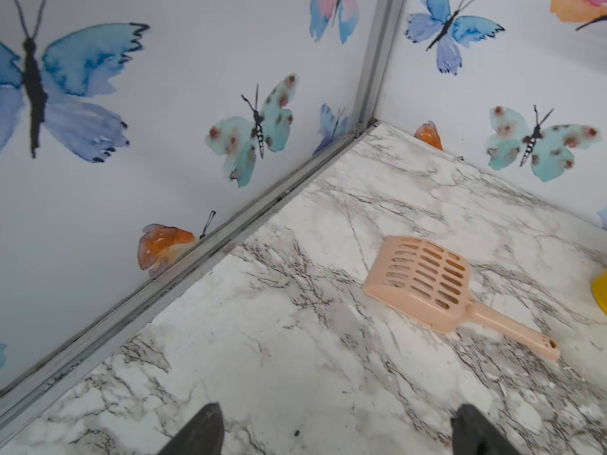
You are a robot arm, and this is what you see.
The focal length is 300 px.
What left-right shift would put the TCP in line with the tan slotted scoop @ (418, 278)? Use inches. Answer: right by 3.1
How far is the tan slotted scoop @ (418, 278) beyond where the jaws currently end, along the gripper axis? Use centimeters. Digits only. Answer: 18.0
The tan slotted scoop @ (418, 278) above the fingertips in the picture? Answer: yes
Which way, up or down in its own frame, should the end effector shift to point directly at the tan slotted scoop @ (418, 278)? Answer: down
